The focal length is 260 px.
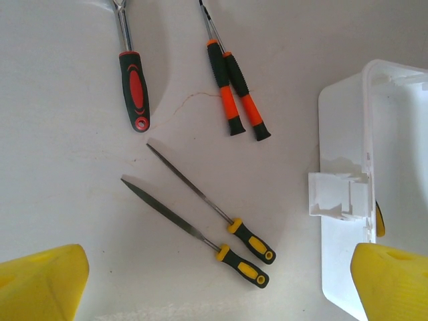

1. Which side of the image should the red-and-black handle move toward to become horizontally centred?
Right.
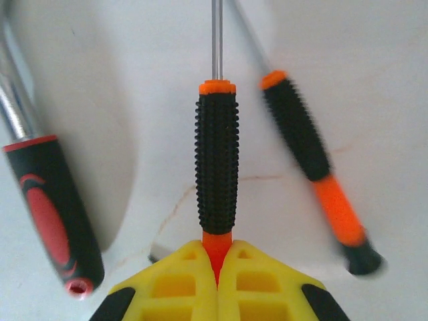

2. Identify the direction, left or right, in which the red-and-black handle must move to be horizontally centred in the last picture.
Right.
